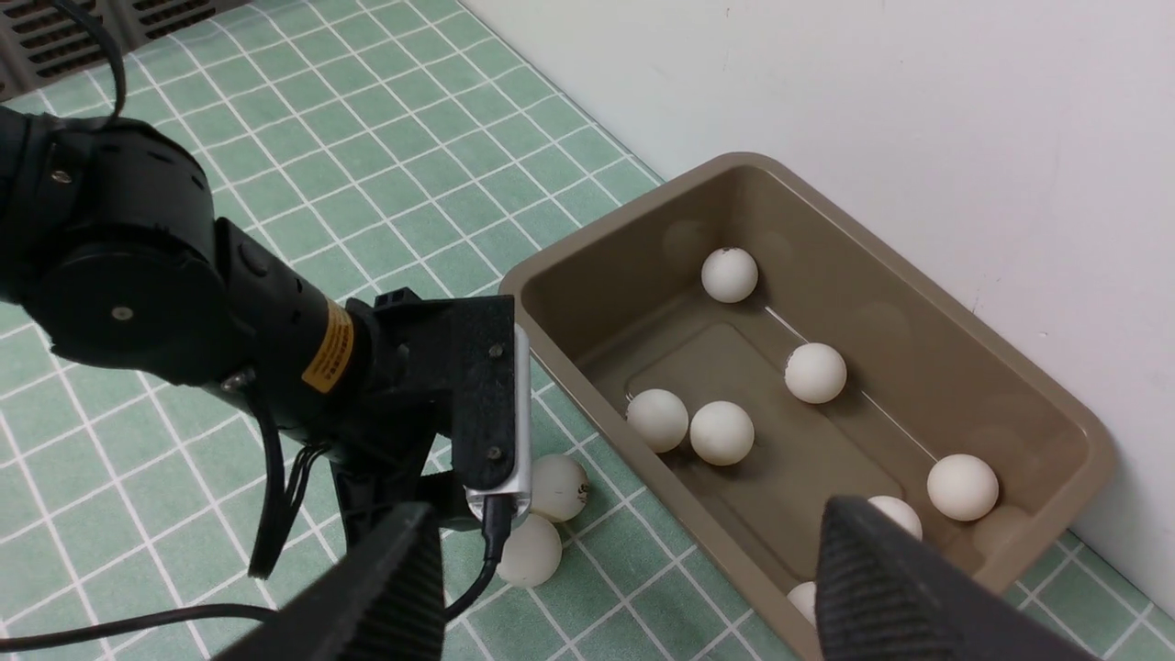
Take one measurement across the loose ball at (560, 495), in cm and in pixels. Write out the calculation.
Real size ~ 4.2 cm
Opposite edges: (559, 523), (562, 454)
Size in pixels = sqrt((562 - 559)**2 + (523 - 454)**2) = 69 px
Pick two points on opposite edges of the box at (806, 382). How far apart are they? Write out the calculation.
Real size ~ 31.7 cm
Opposite edges: (639, 197), (997, 592)
Size in pixels = sqrt((997 - 639)**2 + (592 - 197)**2) = 533 px
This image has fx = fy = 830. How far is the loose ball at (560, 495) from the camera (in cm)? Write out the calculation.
Distance from the camera = focal length * real size / size in pixels = 830 * 4.2 / 69 = 50.5 cm
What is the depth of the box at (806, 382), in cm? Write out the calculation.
Distance from the camera = focal length * real size / size in pixels = 830 * 31.7 / 533 = 49.4 cm
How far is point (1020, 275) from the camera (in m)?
0.475
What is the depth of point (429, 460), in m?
0.524
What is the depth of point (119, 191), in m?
0.262
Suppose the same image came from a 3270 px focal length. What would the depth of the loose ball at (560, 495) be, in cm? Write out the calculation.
Distance from the camera = focal length * real size / size in pixels = 3270 * 4.2 / 69 = 199.0 cm
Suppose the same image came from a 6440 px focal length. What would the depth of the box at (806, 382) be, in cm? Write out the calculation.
Distance from the camera = focal length * real size / size in pixels = 6440 * 31.7 / 533 = 383.0 cm
